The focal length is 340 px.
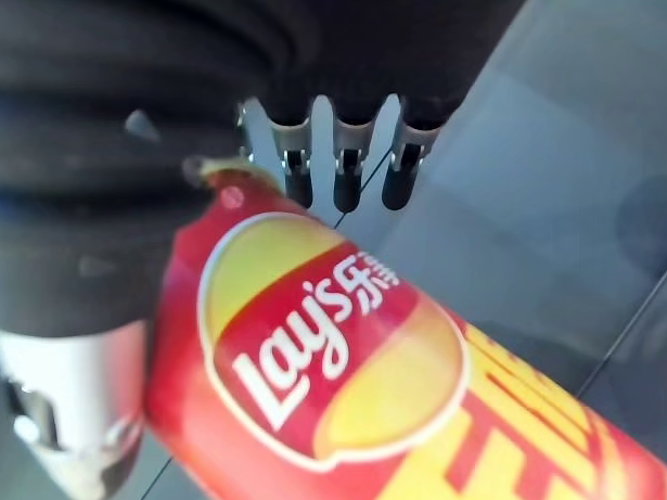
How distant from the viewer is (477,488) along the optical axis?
54 millimetres

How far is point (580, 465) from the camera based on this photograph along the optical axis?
6.1 centimetres

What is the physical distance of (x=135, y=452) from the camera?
0.07 meters

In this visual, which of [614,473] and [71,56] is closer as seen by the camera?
[71,56]

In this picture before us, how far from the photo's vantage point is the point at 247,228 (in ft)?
0.26

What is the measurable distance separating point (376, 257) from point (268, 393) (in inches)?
8.14

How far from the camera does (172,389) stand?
6.6 cm

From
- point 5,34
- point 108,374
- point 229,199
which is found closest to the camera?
point 5,34

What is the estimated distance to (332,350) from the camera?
64 millimetres

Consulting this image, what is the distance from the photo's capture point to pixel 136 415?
67mm

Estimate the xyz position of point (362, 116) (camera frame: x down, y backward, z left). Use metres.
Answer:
(-0.044, -0.115, -0.009)

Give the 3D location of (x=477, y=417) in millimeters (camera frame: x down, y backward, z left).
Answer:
(30, -62, -26)

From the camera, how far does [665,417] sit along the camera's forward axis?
229mm

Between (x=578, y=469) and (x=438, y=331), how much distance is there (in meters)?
0.03

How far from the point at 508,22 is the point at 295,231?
0.06 m

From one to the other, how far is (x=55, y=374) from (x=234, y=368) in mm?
29

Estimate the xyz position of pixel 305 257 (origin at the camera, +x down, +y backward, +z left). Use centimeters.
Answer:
(0.2, -7.5, 0.6)

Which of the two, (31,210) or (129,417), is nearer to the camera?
(31,210)

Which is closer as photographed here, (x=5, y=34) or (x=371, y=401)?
(x=5, y=34)

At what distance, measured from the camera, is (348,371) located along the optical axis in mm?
63

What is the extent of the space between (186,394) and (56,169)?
0.04 metres

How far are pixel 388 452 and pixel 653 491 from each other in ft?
0.18

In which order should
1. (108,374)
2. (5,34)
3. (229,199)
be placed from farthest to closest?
(229,199), (108,374), (5,34)
